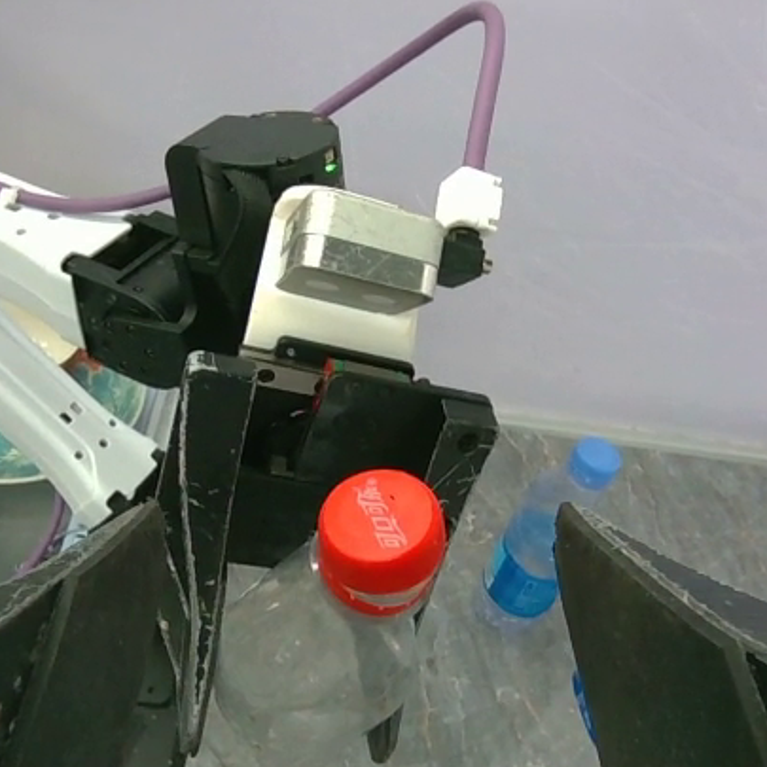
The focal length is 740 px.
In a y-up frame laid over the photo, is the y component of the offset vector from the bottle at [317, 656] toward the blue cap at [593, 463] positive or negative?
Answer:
positive
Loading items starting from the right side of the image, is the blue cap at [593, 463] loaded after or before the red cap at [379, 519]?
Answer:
before
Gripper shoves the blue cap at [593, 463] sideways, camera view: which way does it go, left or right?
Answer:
right
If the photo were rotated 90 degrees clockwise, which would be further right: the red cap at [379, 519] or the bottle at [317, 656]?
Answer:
the red cap
